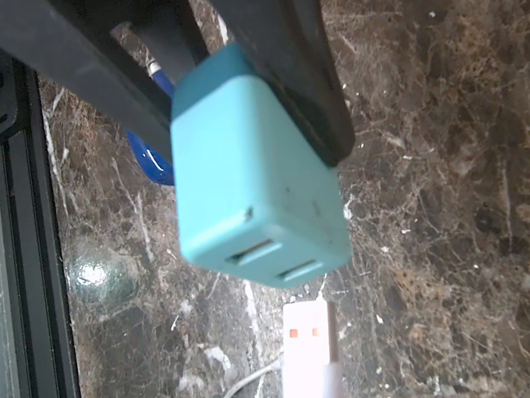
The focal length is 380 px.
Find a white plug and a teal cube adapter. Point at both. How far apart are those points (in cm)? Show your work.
White plug: pixel (312, 388), depth ≈ 8.0 cm
Teal cube adapter: pixel (262, 228), depth ≈ 7.3 cm
Gap across the image ≈ 3.2 cm
Depth gap = 8.0 - 7.3 = 0.7 cm
Total distance = √(gap across the image² + depth gap²) = √(3.2² + 0.7²) = 3.3 cm
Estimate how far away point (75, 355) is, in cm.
28.0
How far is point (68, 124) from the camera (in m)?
0.307
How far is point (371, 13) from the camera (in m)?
0.221
